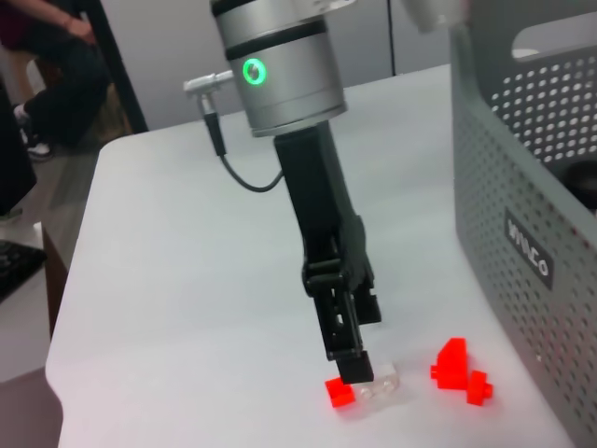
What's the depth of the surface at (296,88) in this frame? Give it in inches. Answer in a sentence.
The distance from the camera to the surface at (296,88) is 11.4in.
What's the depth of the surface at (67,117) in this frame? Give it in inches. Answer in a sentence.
The distance from the camera to the surface at (67,117) is 90.0in.
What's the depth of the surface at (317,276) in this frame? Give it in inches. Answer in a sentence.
The distance from the camera to the surface at (317,276) is 12.5in.
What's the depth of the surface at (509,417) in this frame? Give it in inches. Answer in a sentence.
The distance from the camera to the surface at (509,417) is 13.9in.
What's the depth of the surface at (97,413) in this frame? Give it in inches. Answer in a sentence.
The distance from the camera to the surface at (97,413) is 16.1in.
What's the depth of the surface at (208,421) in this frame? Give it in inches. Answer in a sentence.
The distance from the camera to the surface at (208,421) is 15.3in.
